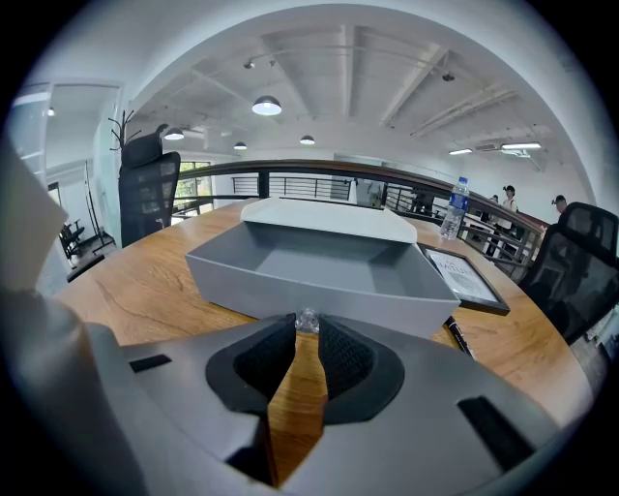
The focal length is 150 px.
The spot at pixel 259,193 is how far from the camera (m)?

Somewhere near 0.871 metres.

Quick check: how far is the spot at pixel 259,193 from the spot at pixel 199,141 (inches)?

212.3 inches or so.

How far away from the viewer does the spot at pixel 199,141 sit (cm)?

The camera is 359.1 centimetres from the spot at pixel 199,141.

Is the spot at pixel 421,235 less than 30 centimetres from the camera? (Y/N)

N.

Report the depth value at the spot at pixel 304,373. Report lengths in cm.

Estimated at 9.2 centimetres.

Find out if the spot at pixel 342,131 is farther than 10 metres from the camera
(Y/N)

N.

